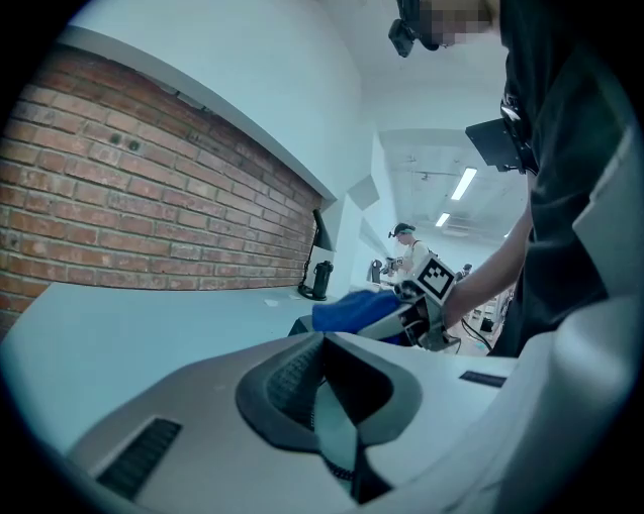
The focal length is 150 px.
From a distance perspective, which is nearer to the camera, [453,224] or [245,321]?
[245,321]

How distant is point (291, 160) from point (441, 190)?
411.8 centimetres

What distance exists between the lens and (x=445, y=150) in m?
1.943

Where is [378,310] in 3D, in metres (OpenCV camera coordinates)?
(0.087, 0.083, 0.220)

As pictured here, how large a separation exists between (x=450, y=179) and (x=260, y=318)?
4193mm

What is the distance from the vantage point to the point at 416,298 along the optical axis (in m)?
0.211

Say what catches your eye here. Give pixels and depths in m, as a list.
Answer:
- cloth (353, 309): 0.221 m

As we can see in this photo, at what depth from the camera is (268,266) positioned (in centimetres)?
80.0

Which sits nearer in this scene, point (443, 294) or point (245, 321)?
point (443, 294)

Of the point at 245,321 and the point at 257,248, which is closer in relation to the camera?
the point at 245,321

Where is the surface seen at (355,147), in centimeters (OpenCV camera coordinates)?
(26.9, -88.6, 106.4)

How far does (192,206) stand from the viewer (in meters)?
0.439

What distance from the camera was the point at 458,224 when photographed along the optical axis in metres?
4.104

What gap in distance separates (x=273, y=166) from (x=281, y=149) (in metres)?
0.129

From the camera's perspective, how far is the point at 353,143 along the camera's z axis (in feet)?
3.537

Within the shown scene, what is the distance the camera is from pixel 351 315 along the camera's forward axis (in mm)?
216

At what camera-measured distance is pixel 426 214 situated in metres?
4.539

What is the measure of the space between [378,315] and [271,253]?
0.698 metres
